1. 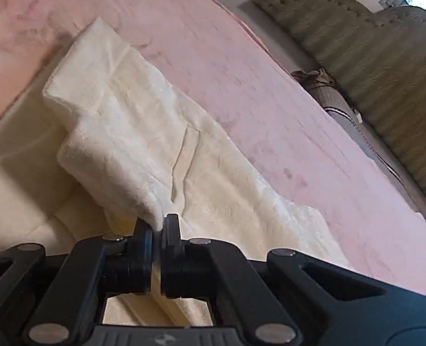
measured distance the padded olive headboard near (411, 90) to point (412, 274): 116 centimeters
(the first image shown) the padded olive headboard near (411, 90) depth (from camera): 153 centimeters
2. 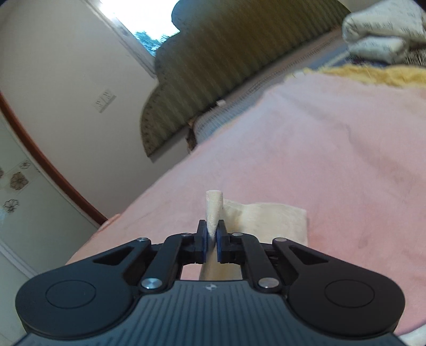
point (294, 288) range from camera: 5 centimeters
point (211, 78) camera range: 118 centimeters
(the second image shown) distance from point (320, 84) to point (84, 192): 174 centimeters
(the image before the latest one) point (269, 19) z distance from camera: 144 centimeters
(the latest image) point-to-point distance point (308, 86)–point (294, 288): 52 centimeters
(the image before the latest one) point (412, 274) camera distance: 64 centimeters
